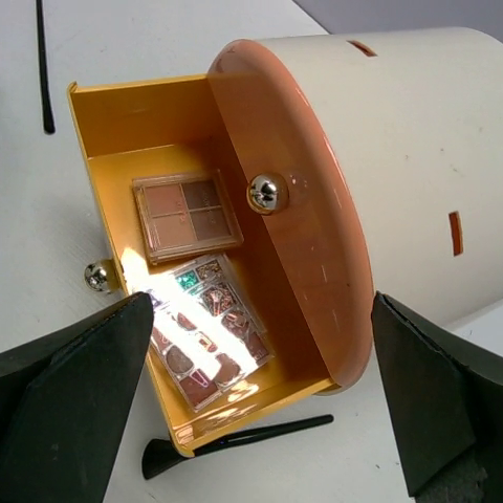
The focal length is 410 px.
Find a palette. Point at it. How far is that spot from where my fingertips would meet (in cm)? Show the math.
Where the fingertips would meet: at (261, 303), depth ≈ 14.9 cm
Palette: at (187, 215), depth ≈ 30.4 cm
Ahead = object depth − fingertip depth = 30.4 − 14.9 = 15.5 cm
Right of the fingertips ≈ -6.2 cm
Down from the fingertips ≈ -4.8 cm
Straight-line distance = √(ahead² + right² + down²) = √(15.5² + (-6.2)² + (-4.8)²) = 17.4 cm
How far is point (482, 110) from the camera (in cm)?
22.6
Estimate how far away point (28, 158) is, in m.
0.394
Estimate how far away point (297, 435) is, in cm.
38.5
